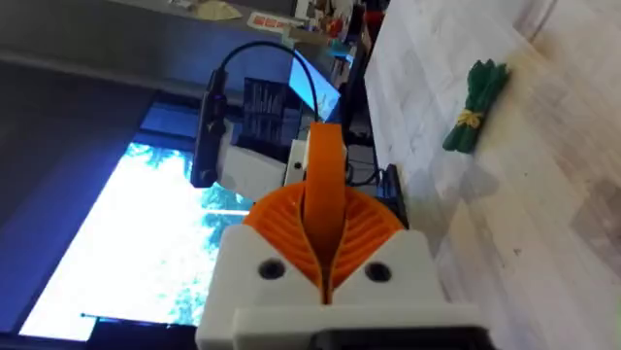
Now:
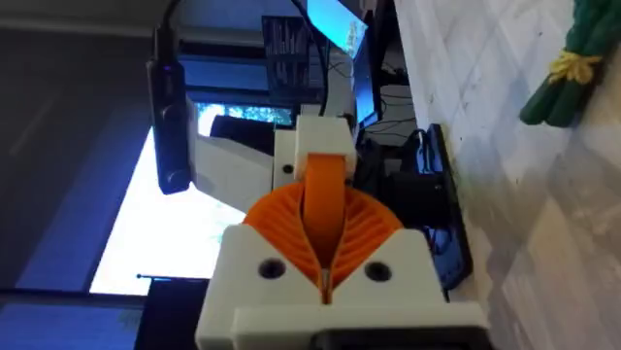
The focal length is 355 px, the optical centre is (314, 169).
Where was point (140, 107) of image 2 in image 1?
[109, 146]
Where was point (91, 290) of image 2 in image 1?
[22, 331]
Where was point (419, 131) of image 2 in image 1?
[380, 170]
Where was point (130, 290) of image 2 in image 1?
[67, 333]
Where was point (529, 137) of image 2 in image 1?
[449, 164]
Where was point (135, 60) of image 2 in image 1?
[112, 102]
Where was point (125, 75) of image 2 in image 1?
[99, 114]
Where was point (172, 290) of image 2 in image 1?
[119, 332]
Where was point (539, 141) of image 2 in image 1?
[455, 165]
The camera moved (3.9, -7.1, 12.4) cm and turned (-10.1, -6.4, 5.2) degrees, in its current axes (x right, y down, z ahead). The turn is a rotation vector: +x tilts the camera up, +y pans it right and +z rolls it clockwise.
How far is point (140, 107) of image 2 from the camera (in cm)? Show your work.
Match in image 1: (109, 146)
Lens distortion: small
With the camera's turn undone = (109, 146) rotated by (10.1, 6.4, -5.2) degrees = (151, 101)
Parallax in x = 151 - 140 = 11 px
Pixels from centre = 151 - 314 = -163 px
Depth = (focal length * move right - pixels from centre * move ahead) / parallax = (355 * 3.9 - (-163) * 12.4) / 11 = (1384.5 - (-2021.2)) / 11 = 3405.7 / 11 = 309.6 cm
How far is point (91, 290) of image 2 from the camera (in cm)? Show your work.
Match in image 1: (22, 331)
Lens distortion: small
With the camera's turn undone = (22, 331) rotated by (10.1, 6.4, -5.2) degrees = (109, 272)
Parallax in x = 109 - 91 = 18 px
Pixels from centre = 109 - 314 = -205 px
Depth = (focal length * move right - pixels from centre * move ahead) / parallax = (355 * 3.9 - (-205) * 12.4) / 18 = (1384.5 - (-2542)) / 18 = 3926.5 / 18 = 218.1 cm
